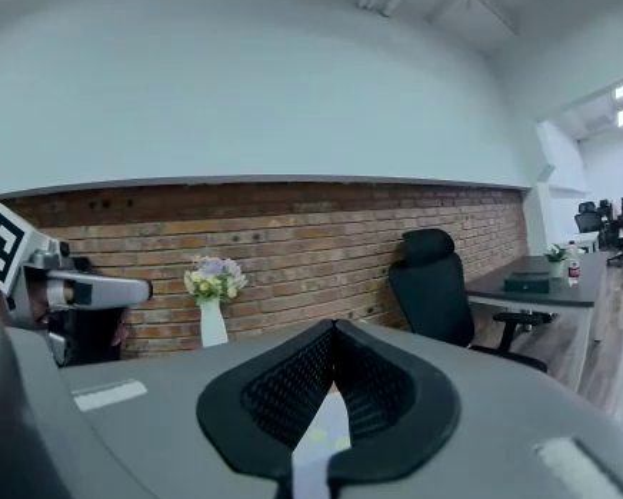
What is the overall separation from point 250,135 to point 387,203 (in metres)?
0.765

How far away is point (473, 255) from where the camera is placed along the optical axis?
4.289 ft

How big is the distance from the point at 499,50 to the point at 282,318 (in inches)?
132.80

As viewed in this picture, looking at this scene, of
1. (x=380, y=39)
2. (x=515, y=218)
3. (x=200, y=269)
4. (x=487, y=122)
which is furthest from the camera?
(x=515, y=218)

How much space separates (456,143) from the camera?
1.114 metres

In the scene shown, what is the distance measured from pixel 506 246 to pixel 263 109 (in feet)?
6.947

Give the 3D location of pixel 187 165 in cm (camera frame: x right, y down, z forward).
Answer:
(-45.6, -29.2, 69.7)

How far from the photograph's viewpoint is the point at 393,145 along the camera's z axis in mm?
956

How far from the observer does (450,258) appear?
1075 mm

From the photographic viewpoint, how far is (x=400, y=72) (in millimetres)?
1001

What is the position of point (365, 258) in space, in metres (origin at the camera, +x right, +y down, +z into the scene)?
(0.263, 0.046, 1.048)

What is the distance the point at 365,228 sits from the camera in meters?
1.051

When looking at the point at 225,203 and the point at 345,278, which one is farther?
the point at 345,278

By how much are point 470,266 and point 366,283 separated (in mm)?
875

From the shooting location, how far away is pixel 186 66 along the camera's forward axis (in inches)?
26.25

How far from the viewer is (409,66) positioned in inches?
40.45

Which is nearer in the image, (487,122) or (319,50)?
(319,50)

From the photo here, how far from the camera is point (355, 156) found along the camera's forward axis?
0.888 metres

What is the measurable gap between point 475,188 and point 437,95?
2.509ft

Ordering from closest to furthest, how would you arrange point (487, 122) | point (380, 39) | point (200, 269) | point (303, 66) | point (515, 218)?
point (200, 269)
point (303, 66)
point (380, 39)
point (487, 122)
point (515, 218)

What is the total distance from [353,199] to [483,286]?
3.217ft

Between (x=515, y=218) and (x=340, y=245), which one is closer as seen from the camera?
(x=340, y=245)

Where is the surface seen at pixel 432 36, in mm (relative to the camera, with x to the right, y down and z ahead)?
(1023, -1819, 1143)
